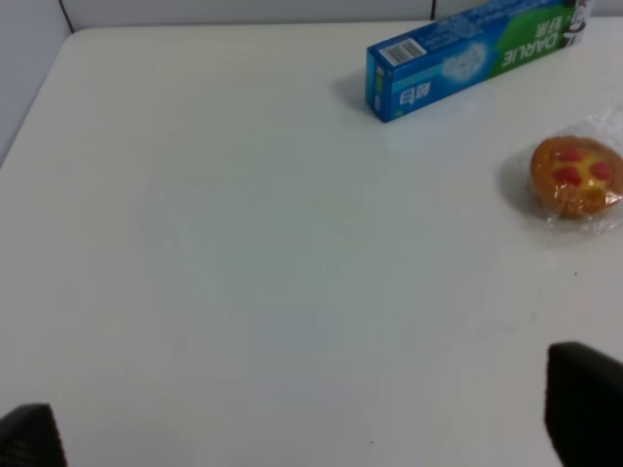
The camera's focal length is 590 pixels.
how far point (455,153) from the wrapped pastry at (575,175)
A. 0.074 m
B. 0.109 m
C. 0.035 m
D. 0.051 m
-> B
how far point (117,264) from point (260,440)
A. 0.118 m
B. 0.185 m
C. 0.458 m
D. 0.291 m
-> B
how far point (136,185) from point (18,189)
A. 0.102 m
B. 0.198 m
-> A
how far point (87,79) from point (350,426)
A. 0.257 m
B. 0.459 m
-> B
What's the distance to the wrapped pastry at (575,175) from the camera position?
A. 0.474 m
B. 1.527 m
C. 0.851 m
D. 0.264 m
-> A
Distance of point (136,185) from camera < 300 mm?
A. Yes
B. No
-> B
